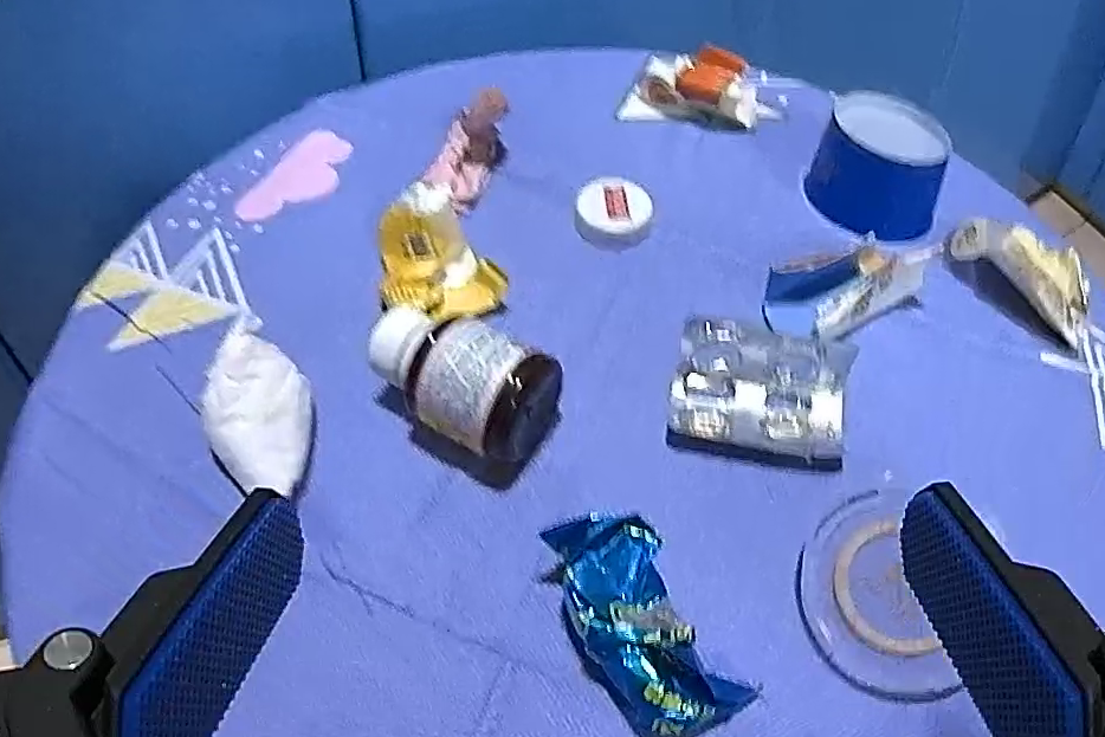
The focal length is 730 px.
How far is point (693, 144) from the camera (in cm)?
43.1
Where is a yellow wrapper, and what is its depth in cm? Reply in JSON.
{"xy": [432, 260], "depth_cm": 32.6}
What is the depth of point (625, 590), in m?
0.210
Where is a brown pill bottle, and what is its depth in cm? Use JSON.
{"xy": [473, 386], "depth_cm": 24.6}
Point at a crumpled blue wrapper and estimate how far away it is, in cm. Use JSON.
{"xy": [644, 626], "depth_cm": 20.3}
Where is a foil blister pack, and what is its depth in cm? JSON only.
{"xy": [755, 395], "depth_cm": 29.8}
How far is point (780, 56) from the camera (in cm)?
72.2
